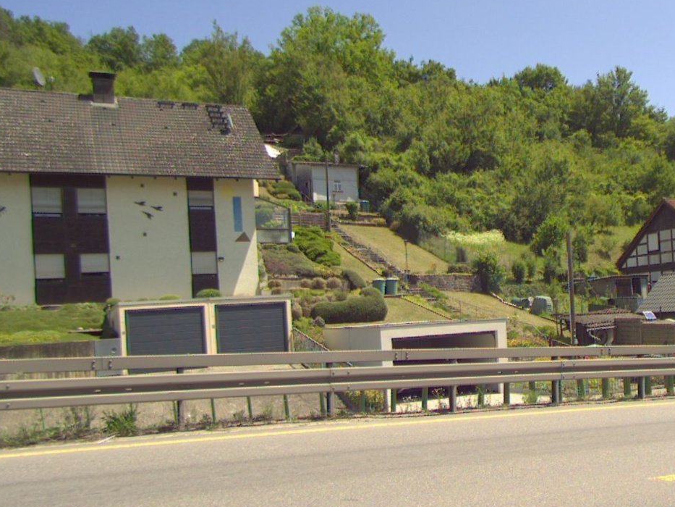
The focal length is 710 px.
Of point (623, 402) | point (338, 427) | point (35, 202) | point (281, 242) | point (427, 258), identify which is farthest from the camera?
point (427, 258)

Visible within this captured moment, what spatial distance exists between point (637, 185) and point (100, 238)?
60.0m

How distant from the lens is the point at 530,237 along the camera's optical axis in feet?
182

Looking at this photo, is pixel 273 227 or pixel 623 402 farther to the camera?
pixel 273 227

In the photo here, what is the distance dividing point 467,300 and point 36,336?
23161 millimetres

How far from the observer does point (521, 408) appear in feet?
32.4

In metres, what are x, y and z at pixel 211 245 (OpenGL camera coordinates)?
(-5.84, 0.33, -34.91)

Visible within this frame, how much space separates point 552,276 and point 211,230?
23.7m

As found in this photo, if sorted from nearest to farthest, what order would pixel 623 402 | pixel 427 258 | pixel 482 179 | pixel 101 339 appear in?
pixel 623 402
pixel 101 339
pixel 427 258
pixel 482 179

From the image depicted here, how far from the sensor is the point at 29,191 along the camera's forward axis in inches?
1288

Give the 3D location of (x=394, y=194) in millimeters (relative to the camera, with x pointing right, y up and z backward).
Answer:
(4815, 4654, -59081)

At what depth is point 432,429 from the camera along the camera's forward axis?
847 cm

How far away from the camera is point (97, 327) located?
2873 centimetres

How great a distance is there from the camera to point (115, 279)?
1317 inches

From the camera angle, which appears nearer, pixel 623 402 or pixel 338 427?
pixel 338 427

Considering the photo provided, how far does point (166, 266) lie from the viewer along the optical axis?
112ft

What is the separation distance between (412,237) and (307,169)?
13022 mm

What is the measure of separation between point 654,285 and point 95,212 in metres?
30.3

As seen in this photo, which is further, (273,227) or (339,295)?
(273,227)

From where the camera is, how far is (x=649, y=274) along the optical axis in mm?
49231

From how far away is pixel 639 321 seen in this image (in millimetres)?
28496

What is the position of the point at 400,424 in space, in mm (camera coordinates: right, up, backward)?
(804, -2068, -8839)

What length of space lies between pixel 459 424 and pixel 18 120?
103 feet
